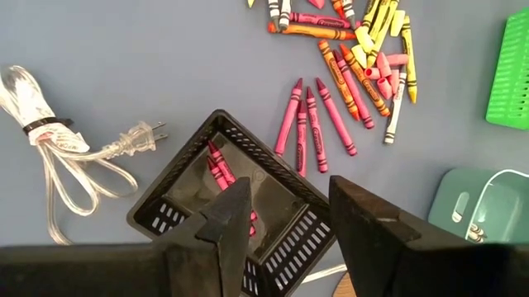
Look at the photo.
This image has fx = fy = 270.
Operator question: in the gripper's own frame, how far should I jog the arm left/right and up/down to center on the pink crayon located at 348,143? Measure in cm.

Right 8.0 cm, then down 4.0 cm.

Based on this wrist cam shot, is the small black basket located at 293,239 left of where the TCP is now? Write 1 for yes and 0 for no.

0

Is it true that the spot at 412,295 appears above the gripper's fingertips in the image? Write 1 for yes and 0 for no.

0.

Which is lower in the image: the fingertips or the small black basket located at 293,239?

The small black basket located at 293,239.

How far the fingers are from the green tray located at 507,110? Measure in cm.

About 32.9 cm.

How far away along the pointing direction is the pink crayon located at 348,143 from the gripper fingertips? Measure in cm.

About 17.3 cm.

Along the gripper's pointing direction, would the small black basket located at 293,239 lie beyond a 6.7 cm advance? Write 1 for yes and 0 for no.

1

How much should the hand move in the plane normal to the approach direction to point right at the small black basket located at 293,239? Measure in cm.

Right 2.0 cm, then down 12.7 cm.

